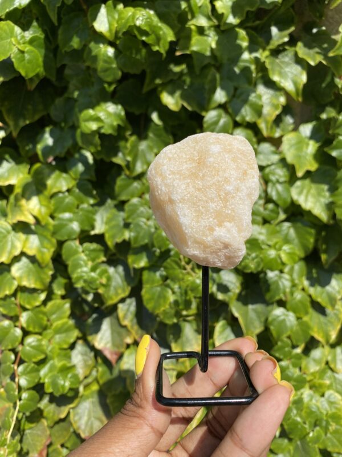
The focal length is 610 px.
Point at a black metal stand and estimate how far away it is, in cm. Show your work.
Pixel: (203, 364)
Endpoints: (203, 267), (204, 405)
Apparent size = √((204 − 203)² + (405 − 267)²) = 138 px
Real size ≈ 7.4 cm
Distance = focal length × real size ÷ apparent size = 610 × 7.4 ÷ 138 = 32.7 cm
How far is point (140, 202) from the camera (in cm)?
49.2
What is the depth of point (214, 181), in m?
0.30
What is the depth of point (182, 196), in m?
0.30
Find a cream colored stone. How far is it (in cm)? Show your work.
Pixel: (206, 196)
Endpoints: (201, 133), (211, 266)
Apparent size = √((211 − 201)² + (266 − 133)²) = 133 px
Real size ≈ 6.6 cm
Distance = focal length × real size ÷ apparent size = 610 × 6.6 ÷ 133 = 30.3 cm
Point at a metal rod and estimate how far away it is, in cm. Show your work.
Pixel: (205, 319)
Endpoints: (204, 371), (205, 267)
Apparent size = √((205 − 204)² + (371 − 267)²) = 104 px
Real size ≈ 5.6 cm
Distance = focal length × real size ÷ apparent size = 610 × 5.6 ÷ 104 = 32.8 cm
